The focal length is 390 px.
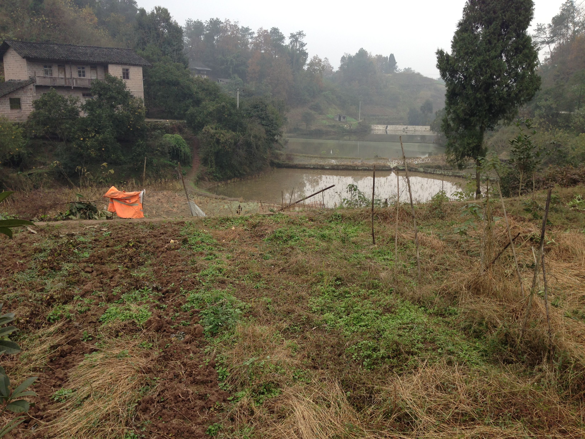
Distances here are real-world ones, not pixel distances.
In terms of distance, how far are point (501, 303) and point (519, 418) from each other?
1.55 metres

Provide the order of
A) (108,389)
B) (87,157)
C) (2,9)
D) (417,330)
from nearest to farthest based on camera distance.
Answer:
(108,389), (417,330), (87,157), (2,9)

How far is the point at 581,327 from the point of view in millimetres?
3781

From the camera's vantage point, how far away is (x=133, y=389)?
10.9ft

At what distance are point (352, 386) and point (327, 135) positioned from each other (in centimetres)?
4546

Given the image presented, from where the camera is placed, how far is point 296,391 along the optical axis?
3.30 meters

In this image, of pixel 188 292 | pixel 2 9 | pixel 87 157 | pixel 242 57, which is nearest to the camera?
pixel 188 292

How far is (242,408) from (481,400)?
193 centimetres

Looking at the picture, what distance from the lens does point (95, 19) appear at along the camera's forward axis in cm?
3466

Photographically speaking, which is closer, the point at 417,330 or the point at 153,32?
the point at 417,330

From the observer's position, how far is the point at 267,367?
3551 mm

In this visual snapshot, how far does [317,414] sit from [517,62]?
12100mm

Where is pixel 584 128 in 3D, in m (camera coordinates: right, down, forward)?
(14.60, -4.55, 19.52)

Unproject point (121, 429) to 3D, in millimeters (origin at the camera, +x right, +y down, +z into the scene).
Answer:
(-1287, 1572, 2926)

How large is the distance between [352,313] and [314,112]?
5102cm

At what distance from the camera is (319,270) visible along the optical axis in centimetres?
571

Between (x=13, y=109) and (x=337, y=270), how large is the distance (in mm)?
23822

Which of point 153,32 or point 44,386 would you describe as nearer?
point 44,386

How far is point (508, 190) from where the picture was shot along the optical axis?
1120 centimetres

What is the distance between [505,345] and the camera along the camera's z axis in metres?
3.80

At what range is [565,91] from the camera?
23.0 metres

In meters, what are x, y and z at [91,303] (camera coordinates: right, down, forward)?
(-2.43, 1.01, 4.72)

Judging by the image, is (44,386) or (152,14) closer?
(44,386)
